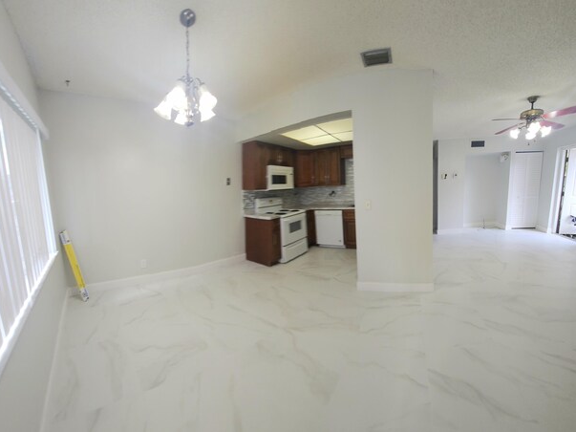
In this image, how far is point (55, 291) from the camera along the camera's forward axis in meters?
2.25

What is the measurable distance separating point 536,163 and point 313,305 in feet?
22.2

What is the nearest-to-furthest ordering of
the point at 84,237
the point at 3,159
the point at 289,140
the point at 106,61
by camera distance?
the point at 3,159, the point at 106,61, the point at 84,237, the point at 289,140

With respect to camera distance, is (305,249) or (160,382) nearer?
(160,382)

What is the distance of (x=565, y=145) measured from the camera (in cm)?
493

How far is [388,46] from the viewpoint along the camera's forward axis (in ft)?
6.83

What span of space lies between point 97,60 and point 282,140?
105 inches

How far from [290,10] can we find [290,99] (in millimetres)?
1457

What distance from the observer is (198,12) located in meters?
1.62

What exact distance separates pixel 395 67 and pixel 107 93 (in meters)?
3.28

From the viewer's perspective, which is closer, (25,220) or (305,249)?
(25,220)

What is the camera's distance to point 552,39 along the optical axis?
1973 millimetres

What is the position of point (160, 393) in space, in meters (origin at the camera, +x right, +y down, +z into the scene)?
(-0.81, 1.12, 1.52)

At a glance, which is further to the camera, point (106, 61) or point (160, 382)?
point (106, 61)

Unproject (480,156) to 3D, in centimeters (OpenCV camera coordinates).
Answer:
(504, -156, 627)

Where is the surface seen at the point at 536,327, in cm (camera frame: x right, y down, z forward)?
(213, 96, 206)

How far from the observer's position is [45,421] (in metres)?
1.34

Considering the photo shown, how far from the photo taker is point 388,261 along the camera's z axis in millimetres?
2770

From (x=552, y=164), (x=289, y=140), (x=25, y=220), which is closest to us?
(x=25, y=220)

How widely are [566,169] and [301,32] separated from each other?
676 centimetres

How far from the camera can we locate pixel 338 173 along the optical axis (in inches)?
202

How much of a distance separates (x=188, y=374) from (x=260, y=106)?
321 centimetres

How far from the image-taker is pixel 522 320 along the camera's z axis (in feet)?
7.10
